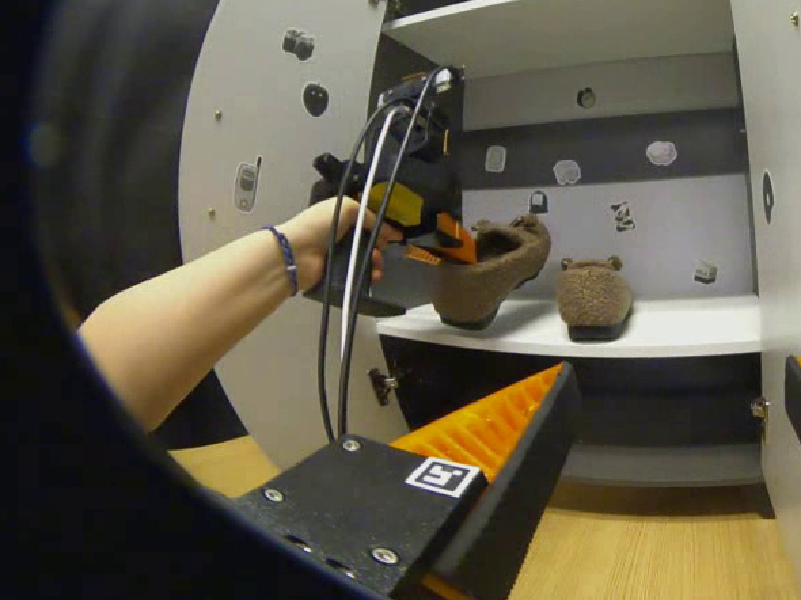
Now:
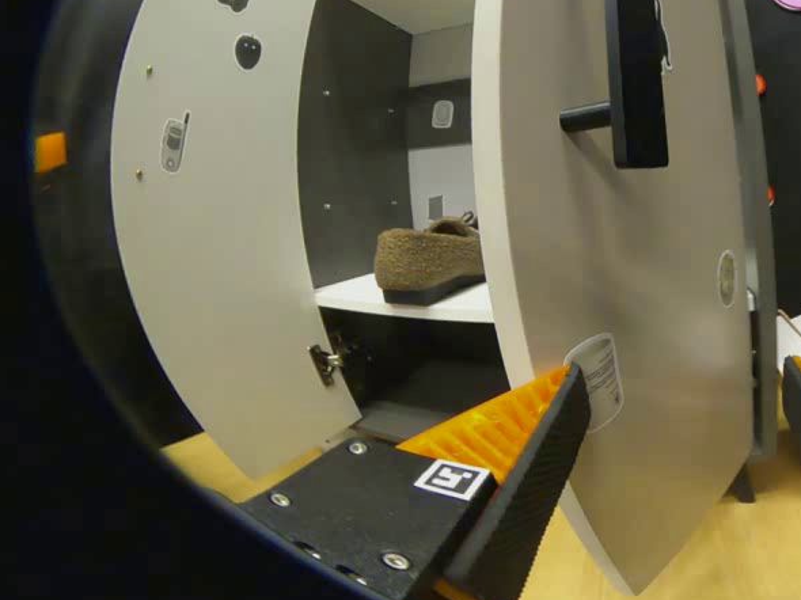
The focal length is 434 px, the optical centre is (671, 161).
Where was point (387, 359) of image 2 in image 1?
[438, 383]
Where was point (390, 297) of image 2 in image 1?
[447, 328]
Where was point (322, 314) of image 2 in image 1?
[382, 341]
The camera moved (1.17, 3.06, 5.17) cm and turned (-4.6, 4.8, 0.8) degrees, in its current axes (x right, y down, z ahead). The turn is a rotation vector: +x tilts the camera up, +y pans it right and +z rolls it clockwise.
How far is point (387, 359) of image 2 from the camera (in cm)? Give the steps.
Match in image 1: (438, 383)
Lens distortion: too large to triangulate
Depth by eye ≈ 48.5 cm
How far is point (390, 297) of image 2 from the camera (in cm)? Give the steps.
Match in image 1: (447, 328)
Lens distortion: too large to triangulate
Depth by eye ≈ 36.1 cm
